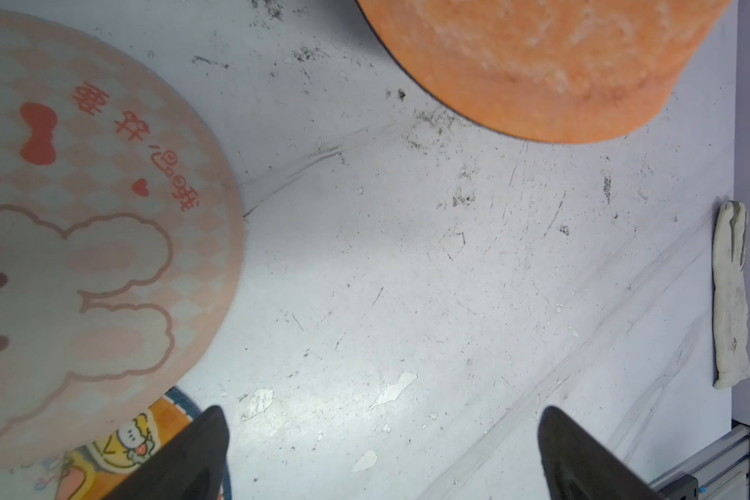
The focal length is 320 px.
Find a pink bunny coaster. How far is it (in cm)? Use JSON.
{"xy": [62, 259], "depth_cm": 14.5}
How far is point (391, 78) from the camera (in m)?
0.223
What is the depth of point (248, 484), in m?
0.180
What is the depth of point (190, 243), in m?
0.168
